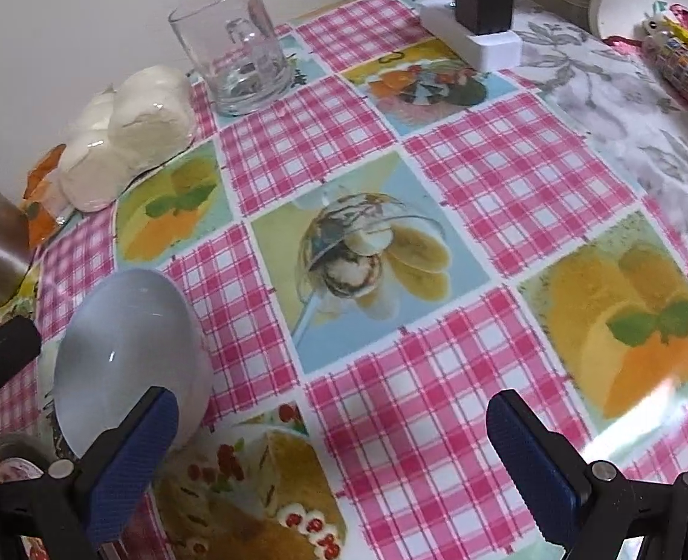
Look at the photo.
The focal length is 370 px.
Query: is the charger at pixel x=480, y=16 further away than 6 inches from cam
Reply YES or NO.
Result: YES
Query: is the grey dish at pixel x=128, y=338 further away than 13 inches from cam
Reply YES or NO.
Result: NO
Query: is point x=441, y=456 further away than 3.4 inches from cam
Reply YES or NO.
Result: YES
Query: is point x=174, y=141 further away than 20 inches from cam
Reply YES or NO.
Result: NO
